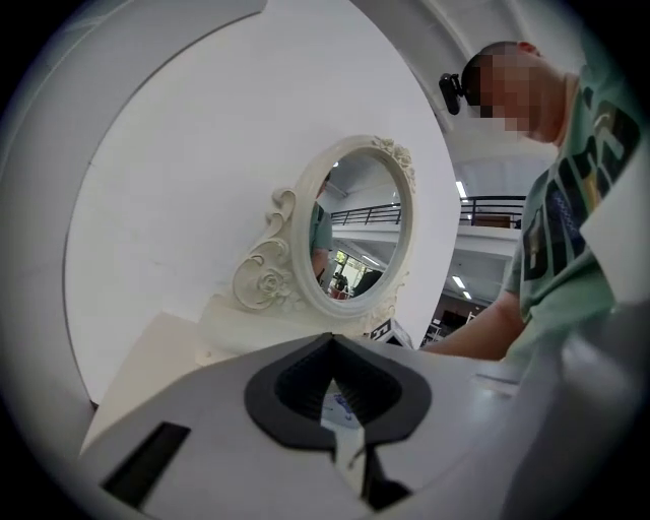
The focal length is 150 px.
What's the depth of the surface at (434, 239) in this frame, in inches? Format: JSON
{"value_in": 31.7}
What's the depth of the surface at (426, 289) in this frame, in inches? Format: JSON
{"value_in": 33.4}
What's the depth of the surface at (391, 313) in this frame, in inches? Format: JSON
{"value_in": 25.8}
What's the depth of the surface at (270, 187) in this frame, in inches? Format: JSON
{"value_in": 14.2}
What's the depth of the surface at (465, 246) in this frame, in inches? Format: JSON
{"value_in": 95.0}
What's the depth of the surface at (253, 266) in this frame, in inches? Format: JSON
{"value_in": 13.5}
